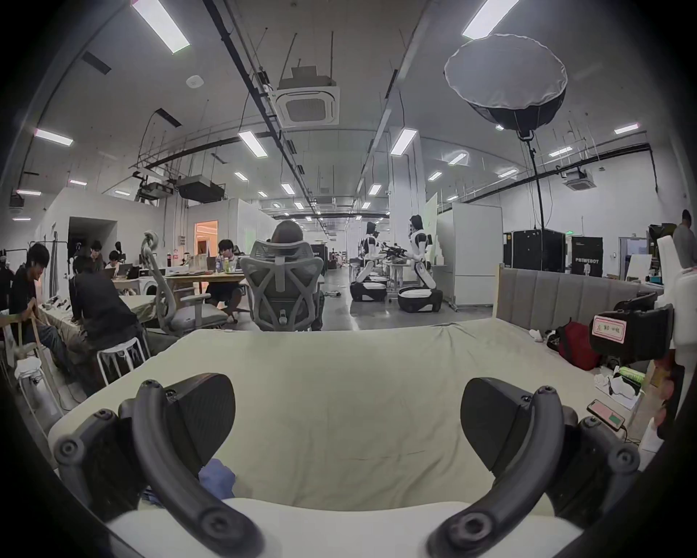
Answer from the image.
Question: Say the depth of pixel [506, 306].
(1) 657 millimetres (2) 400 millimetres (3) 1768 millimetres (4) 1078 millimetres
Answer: 4

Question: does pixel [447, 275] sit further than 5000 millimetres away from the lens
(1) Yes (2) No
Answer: 2

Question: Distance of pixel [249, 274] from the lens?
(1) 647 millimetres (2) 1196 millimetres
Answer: 2

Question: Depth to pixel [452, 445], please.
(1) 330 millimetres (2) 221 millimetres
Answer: 1

